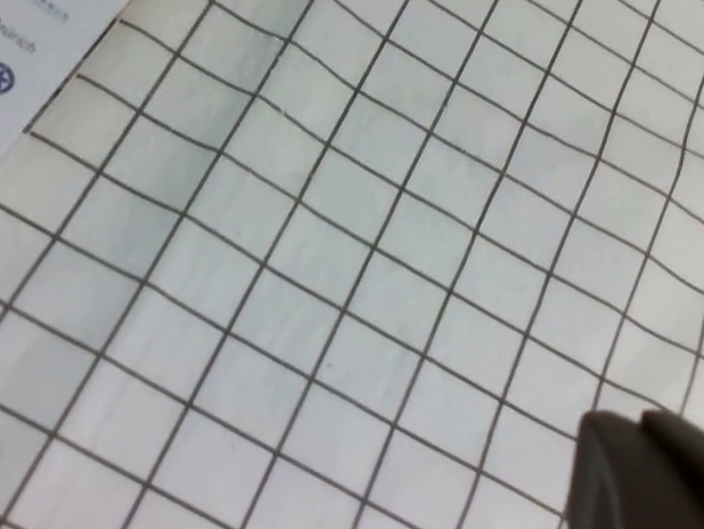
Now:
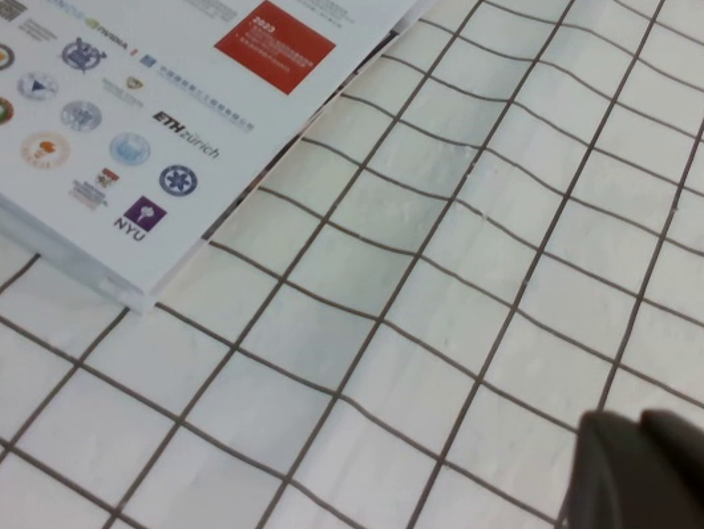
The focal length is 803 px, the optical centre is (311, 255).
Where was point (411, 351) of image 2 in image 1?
[209, 240]
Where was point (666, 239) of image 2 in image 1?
[432, 134]
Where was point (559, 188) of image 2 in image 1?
[352, 82]
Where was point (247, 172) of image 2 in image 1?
[65, 64]
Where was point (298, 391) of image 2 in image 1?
[111, 277]
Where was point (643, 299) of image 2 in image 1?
[404, 190]
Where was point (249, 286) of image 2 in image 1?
[67, 178]
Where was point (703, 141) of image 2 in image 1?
[484, 34]
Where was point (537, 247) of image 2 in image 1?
[325, 141]
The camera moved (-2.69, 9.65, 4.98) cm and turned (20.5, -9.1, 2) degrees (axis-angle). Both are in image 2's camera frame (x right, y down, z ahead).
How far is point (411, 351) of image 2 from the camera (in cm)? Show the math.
In image 1: (209, 240)
Lens distortion: small
Without the rotation = (209, 240) rotated by (-20.5, 9.1, -2) degrees = (341, 539)
Parallax in y = 539 - 351 = 188 px
Pixels from centre = 539 - 255 = 284 px
Depth = (focal length * move down - pixels from centre * move ahead) / parallax = (803 * 9.65 - 284 * 4.98) / 188 = (7748.95 - 1414.32) / 188 = 6334.63 / 188 = 33.7 cm
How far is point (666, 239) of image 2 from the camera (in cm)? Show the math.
In image 1: (432, 134)
Lens distortion: small
Without the rotation = (432, 134) rotated by (-20.5, 9.1, -2) degrees = (571, 419)
Parallax in y = 419 - 239 = 180 px
Pixels from centre = 419 - 255 = 164 px
Depth = (focal length * move down - pixels from centre * move ahead) / parallax = (803 * 9.65 - 164 * 4.98) / 180 = (7748.95 - 816.72) / 180 = 6932.23 / 180 = 38.5 cm
